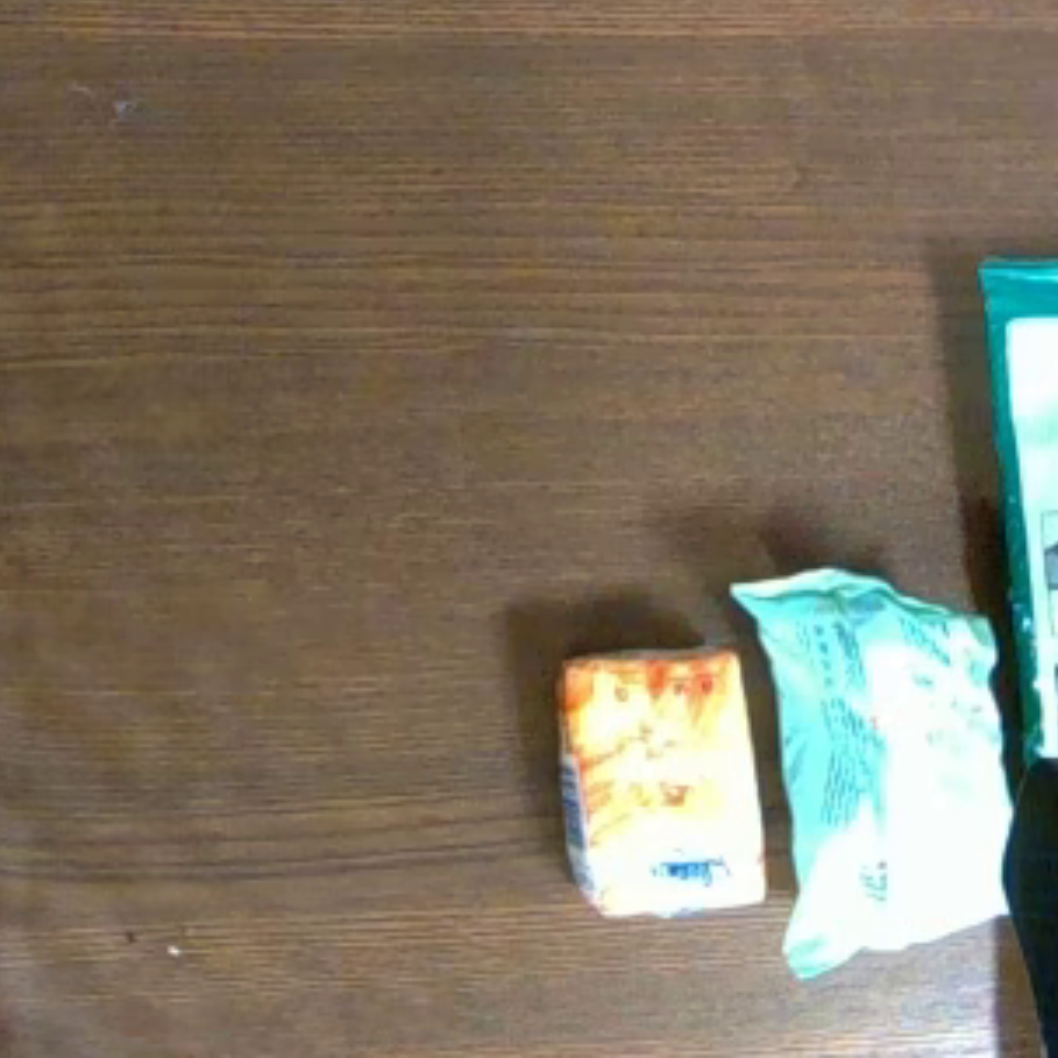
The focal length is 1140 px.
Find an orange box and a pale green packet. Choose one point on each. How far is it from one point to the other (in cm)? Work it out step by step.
Orange box: at (658, 759), depth: about 33.5 cm
Pale green packet: at (892, 738), depth: about 32.0 cm
Offset in the image plane: about 6.5 cm
Depth offset = 33.5 - 32.0 = 1.5 cm
Straight-line distance = sqrt(offset in the image plane^2 + depth offset^2) = sqrt(6.5^2 + 1.5^2) = 6.7 cm
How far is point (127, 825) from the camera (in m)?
0.35
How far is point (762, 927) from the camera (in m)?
0.36
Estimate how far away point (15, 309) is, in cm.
36.0
